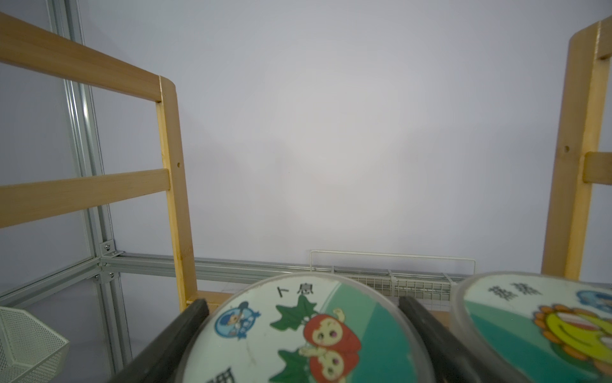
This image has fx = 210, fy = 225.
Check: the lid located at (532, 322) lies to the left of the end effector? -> No
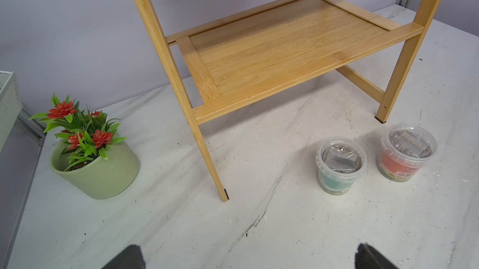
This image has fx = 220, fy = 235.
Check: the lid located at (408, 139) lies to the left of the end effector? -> No
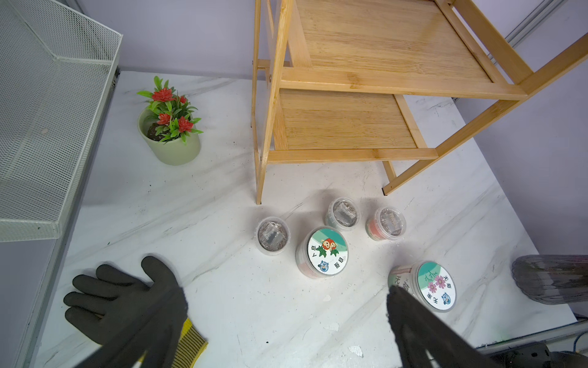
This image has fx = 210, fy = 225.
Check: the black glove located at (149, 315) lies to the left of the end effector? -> Yes
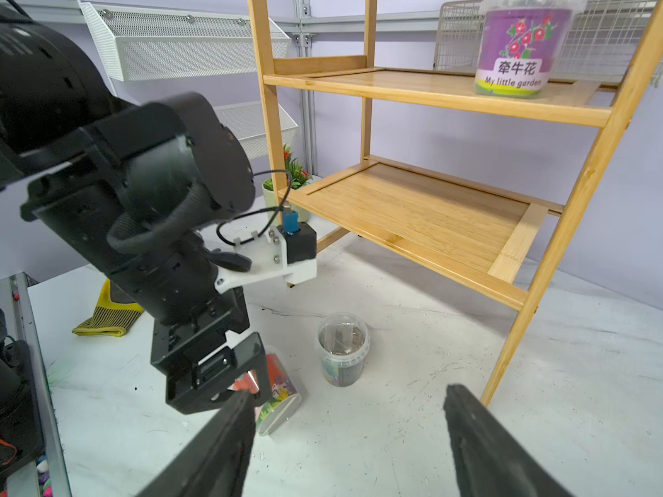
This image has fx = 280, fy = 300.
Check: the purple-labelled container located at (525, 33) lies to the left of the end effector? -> No
